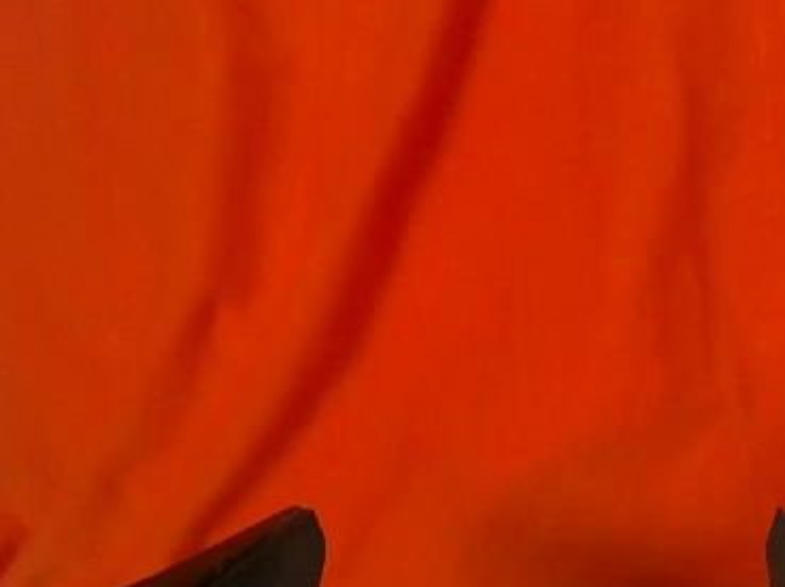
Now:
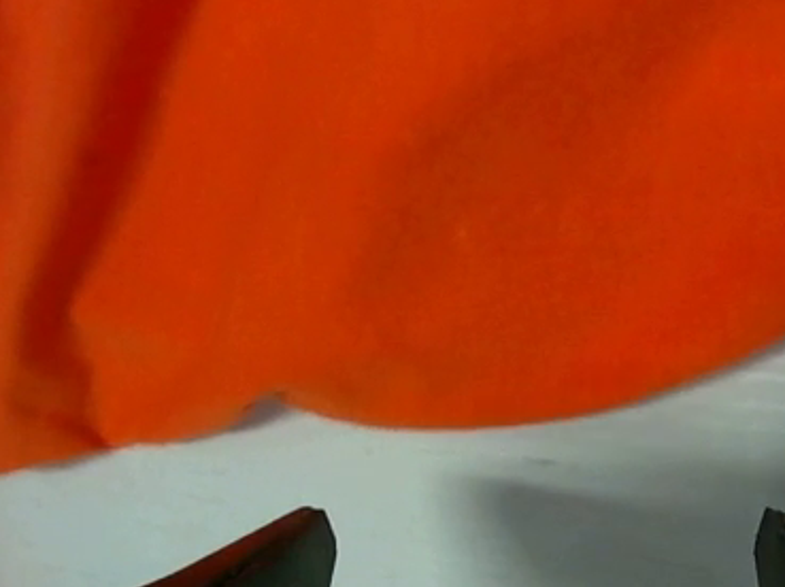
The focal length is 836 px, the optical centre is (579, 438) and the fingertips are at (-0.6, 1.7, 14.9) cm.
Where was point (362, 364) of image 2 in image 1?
out of view
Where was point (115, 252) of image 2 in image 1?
[263, 504]
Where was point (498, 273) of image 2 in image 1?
[564, 545]
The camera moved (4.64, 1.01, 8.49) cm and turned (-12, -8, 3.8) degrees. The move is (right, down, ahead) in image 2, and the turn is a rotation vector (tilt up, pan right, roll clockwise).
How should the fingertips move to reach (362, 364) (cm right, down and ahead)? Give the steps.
Match in image 1: out of view, so can't triangulate
Estimated depth: about 17.1 cm
Right of the camera = (x - centre x) * depth / focal length = (362 - 579) * 17.1 / 836 = -4.4 cm
Down from the camera = (y - centre y) * depth / focal length = (364 - 438) * 17.1 / 836 = -1.5 cm
From the fingertips = (right, down, depth) - fingertips = (-4.4, -1.5, 17.1) - (-0.6, 1.7, 14.9) = (-3.8, -3.2, 2.2) cm
Between the fingers? no
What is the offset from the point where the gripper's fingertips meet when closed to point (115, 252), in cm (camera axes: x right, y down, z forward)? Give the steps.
Match in image 1: (263, 504)
Lens distortion: small
Corrected for the turn = (263, 504) rotated by (12, 8, -3.8) degrees = (389, 345)
Disparity in x = 389 - 115 = 274 px
Pixels from centre = 389 - 579 = -190 px
Depth = (focal length * move right - pixels from centre * move ahead) / disparity = (836 * 4.64 - (-190) * 8.49) / 274 = (3879.04 - (-1613.1)) / 274 = 5492.14 / 274 = 20.0 cm
Right of the camera = (x - centre x) * depth / focal length = (115 - 579) * 20.0 / 836 = -11.1 cm
Down from the camera = (y - centre y) * depth / focal length = (252 - 438) * 20.0 / 836 = -4.4 cm
From the fingertips = (right, down, depth) - fingertips = (-11.1, -4.4, 20.0) - (-0.6, 1.7, 14.9) = (-10.5, -6.1, 5.1) cm
Between the fingers? no
